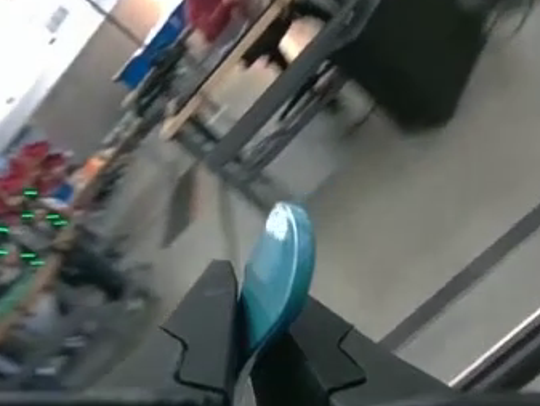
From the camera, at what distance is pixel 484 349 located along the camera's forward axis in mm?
1526

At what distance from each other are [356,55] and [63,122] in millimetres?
2672

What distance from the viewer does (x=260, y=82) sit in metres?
3.323

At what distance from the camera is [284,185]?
10.794 ft

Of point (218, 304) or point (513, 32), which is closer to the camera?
point (218, 304)

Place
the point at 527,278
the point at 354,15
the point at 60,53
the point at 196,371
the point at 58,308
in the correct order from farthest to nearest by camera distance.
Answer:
the point at 60,53, the point at 58,308, the point at 354,15, the point at 527,278, the point at 196,371

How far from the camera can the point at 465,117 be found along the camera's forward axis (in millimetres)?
2321

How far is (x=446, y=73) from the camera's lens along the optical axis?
7.956ft

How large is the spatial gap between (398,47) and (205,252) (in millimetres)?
1830

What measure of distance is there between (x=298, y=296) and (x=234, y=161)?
10.712 ft

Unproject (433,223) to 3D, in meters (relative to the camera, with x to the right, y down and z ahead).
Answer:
(0.592, 0.075, 2.026)

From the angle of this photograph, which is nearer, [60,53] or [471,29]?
[471,29]

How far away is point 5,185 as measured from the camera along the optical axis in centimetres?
387.6

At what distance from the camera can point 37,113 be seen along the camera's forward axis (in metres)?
3.924

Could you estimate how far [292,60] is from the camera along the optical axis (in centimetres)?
292.8

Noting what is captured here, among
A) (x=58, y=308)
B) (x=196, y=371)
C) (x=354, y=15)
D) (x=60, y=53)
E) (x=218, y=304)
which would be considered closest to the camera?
(x=196, y=371)

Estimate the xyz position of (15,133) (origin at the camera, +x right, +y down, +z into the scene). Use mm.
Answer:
(-2049, -555, 3920)

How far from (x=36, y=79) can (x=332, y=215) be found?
266.3cm

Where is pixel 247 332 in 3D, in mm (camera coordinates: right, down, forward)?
(-4, 21, 84)

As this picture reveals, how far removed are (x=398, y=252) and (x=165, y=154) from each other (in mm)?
3596

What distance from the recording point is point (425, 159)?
7.698ft

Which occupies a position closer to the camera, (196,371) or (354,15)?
(196,371)

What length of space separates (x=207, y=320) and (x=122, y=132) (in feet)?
13.820
